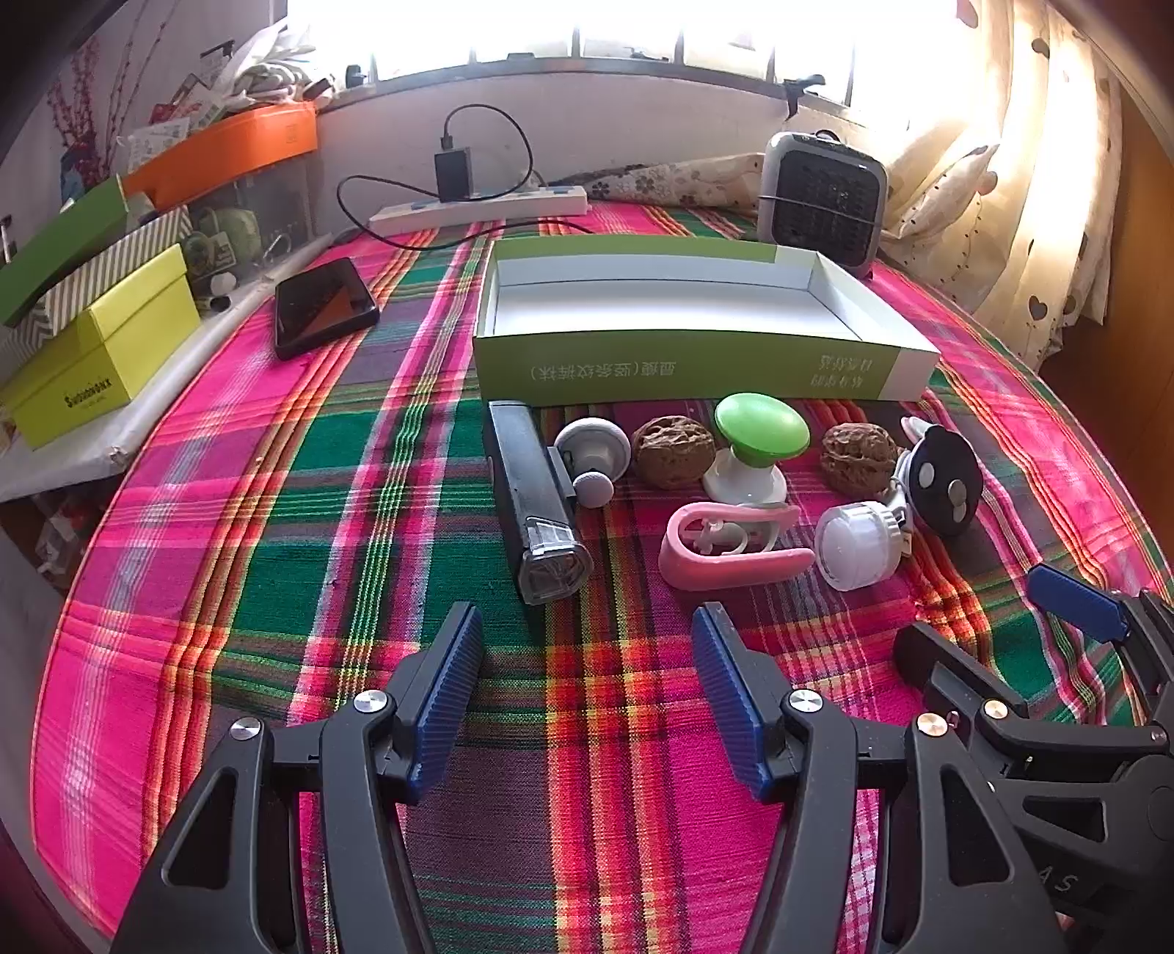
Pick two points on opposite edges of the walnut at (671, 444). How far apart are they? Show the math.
Physical span ≈ 2.5 cm
Edges: (662, 416), (685, 485)
Apparent span = √((685 - 662)² + (485 - 416)²) = 73 px
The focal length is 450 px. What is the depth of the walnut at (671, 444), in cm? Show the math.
Depth = focal length · physical span / apparent span = 450 · 2.5 / 73 = 15.4 cm
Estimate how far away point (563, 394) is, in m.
0.18
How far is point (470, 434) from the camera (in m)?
0.18
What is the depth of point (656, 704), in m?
0.11
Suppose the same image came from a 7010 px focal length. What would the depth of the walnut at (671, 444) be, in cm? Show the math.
Depth = focal length · physical span / apparent span = 7010 · 2.5 / 73 = 240.1 cm
